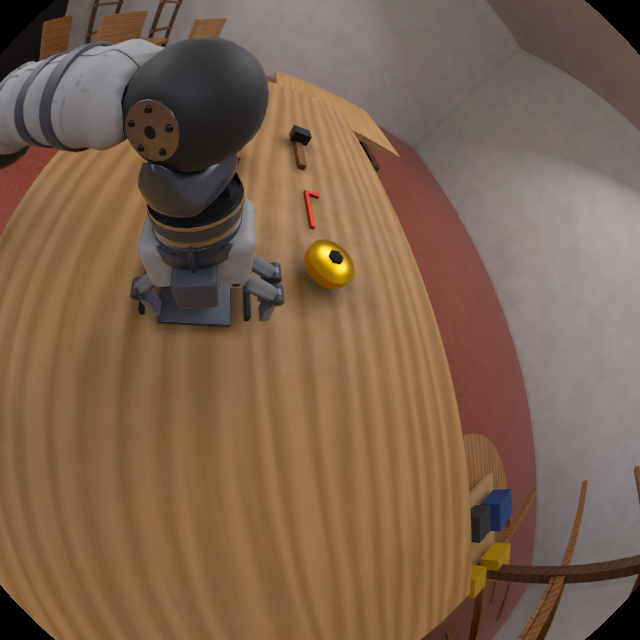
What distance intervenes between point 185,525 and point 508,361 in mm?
3792

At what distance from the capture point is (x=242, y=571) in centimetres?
19.0

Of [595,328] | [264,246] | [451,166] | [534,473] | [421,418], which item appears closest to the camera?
[264,246]

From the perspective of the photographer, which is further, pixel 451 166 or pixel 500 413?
pixel 451 166

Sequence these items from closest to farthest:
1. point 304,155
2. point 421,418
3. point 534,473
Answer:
point 421,418 → point 304,155 → point 534,473

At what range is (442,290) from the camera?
2.326 meters

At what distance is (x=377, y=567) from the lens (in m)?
0.265

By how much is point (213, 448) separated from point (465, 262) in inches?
147.12

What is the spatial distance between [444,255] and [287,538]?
3143 mm

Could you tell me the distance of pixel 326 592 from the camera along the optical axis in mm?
214

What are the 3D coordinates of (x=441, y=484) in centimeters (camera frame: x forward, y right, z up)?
(39.8, 25.2, -34.1)

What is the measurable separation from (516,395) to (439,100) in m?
6.000

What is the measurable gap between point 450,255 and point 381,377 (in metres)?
3.049

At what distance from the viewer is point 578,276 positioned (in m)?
2.185

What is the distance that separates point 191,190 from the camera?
97 mm

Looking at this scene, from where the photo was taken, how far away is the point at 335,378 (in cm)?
37.8

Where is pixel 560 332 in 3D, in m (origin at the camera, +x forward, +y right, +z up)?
(2.455, 3.517, -0.183)

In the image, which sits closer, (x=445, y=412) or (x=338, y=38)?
(x=445, y=412)

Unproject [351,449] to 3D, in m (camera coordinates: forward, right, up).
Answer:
(0.341, 0.047, -0.195)

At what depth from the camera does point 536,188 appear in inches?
103.12

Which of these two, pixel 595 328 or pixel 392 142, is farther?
pixel 392 142

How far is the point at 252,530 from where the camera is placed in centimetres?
22.6

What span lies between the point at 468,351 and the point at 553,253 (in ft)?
8.176
